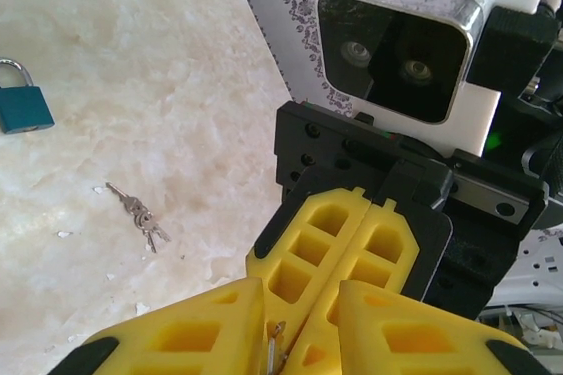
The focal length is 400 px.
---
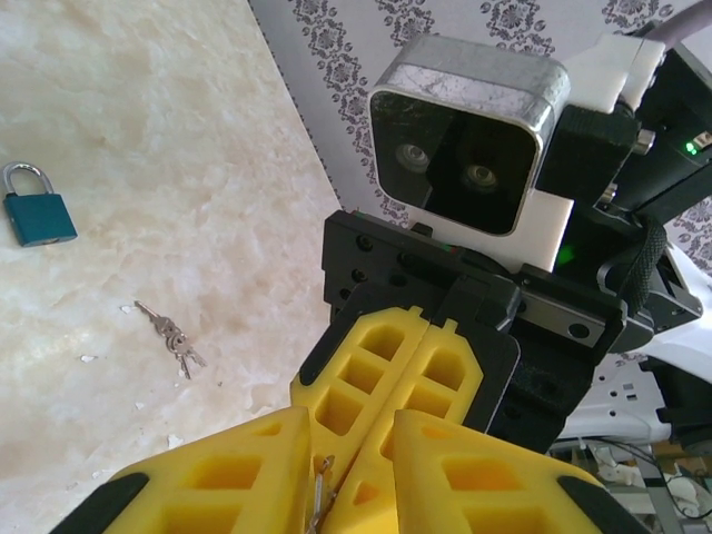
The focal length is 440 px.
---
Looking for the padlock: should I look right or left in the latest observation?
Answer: left
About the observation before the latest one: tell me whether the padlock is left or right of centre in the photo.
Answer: left
